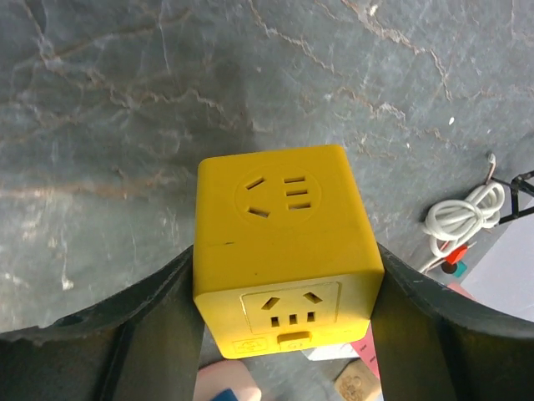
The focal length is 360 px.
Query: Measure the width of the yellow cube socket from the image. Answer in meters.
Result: 0.056
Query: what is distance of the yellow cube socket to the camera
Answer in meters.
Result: 0.106
